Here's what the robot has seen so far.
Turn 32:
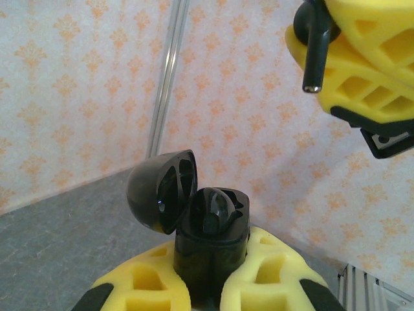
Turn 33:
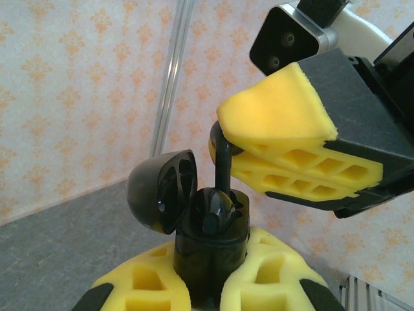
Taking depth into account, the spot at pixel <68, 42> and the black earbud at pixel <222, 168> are 0.609 metres apart.
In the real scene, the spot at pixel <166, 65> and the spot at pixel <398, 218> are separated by 0.792 metres, point to point.
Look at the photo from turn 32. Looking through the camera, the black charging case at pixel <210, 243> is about 0.062 metres away.
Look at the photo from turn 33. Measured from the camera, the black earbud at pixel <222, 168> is 0.092 metres away.
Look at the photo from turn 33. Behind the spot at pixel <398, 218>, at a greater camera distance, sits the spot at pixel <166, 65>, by 0.219 metres.
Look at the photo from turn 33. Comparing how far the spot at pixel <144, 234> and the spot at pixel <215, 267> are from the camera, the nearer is the spot at pixel <215, 267>.
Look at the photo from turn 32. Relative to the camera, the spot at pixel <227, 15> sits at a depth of 0.729 metres.
